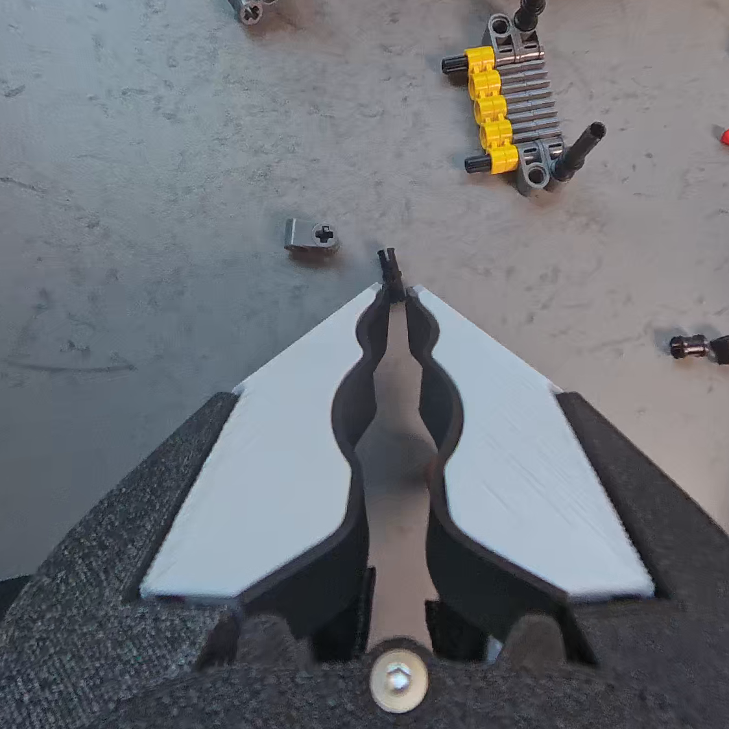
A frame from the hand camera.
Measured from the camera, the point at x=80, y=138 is 0.16 meters away.
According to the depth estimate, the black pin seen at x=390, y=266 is 0.15 meters from the camera.
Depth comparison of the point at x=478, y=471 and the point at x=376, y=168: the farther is the point at x=376, y=168.
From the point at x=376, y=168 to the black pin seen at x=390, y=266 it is 0.03 meters.
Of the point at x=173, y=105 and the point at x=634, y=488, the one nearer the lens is the point at x=634, y=488.
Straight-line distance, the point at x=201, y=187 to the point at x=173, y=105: 0.03 meters.
